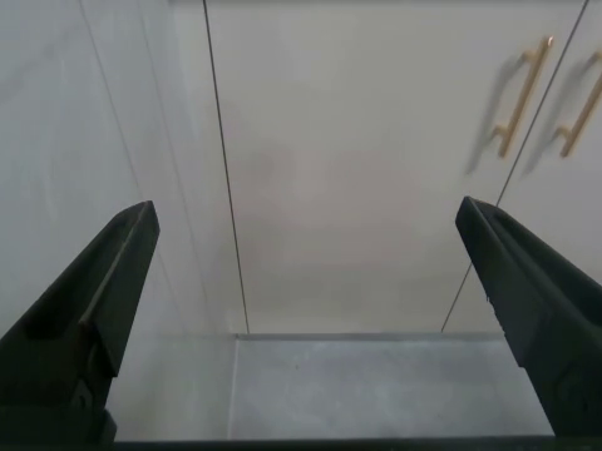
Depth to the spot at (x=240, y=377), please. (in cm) Close to 86.5 cm.
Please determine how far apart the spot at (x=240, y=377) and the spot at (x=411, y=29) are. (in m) ~0.730 m
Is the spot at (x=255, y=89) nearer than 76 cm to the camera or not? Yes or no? yes
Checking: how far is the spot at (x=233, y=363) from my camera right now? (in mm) It's roughly 874 mm from the lens.
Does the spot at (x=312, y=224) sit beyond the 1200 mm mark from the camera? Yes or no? no
